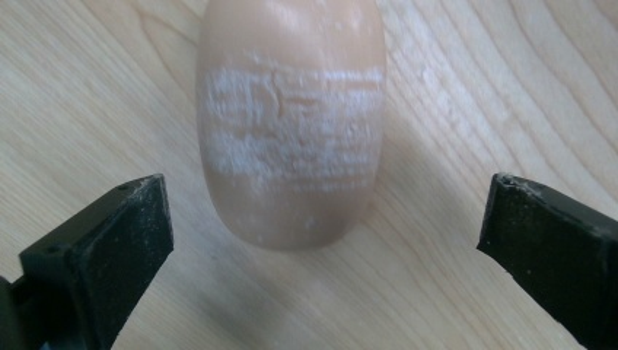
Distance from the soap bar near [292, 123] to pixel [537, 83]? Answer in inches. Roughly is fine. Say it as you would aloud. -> Three inches.
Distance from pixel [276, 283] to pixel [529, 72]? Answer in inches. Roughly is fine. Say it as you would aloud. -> Five inches.
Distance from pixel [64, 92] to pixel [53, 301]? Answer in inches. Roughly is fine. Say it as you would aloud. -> Four inches.
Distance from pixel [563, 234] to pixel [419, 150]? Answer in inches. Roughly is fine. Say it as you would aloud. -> Two inches.
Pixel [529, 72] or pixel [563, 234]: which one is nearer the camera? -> Pixel [563, 234].
